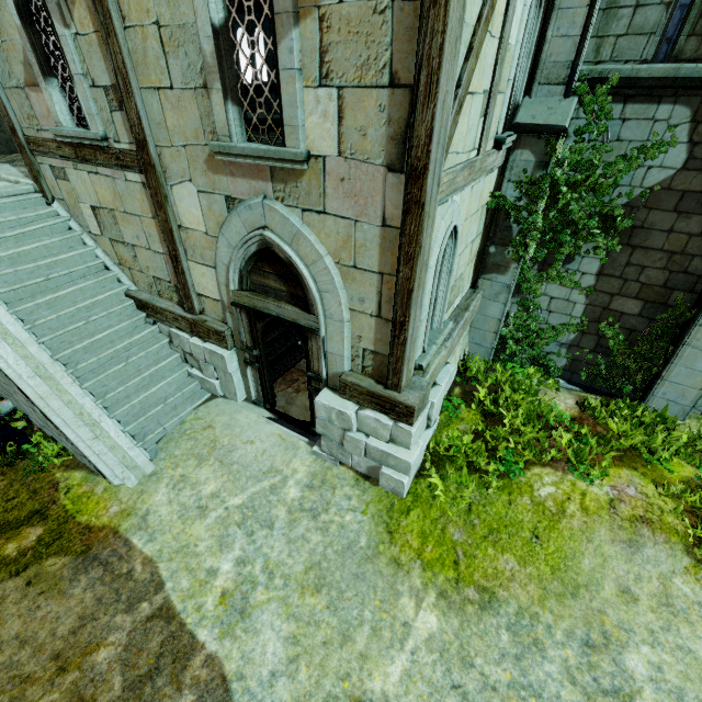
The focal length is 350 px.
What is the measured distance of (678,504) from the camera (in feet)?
17.8

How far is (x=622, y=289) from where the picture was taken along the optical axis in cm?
681

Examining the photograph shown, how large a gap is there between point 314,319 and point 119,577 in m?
4.47

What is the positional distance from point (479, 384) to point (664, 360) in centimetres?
340

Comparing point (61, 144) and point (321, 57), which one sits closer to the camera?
point (321, 57)

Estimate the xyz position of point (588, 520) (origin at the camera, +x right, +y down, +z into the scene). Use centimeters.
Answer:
(359, 256, 530)

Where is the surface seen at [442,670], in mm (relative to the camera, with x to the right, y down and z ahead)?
(1066, 3722, 4086)

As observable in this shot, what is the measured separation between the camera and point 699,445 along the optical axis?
5957mm

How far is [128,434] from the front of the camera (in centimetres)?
638

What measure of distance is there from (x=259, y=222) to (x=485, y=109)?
3347 millimetres

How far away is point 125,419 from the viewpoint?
656 centimetres

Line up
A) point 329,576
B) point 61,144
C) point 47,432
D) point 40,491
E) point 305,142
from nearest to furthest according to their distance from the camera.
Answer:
point 305,142 → point 329,576 → point 40,491 → point 61,144 → point 47,432

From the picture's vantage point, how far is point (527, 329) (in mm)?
7930

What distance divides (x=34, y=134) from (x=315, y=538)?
29.0 feet

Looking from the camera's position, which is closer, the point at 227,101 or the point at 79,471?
the point at 227,101

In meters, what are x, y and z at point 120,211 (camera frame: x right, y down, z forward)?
(-4.23, -2.56, 6.44)

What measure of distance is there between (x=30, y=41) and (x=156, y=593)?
8257 millimetres

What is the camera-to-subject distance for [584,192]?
6332 millimetres

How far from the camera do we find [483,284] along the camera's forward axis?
25.0ft

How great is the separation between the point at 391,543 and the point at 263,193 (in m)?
5.25

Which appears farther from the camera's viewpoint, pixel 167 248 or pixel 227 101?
pixel 167 248

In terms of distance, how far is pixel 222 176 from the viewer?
15.7ft

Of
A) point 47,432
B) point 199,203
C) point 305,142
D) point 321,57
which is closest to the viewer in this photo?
point 321,57
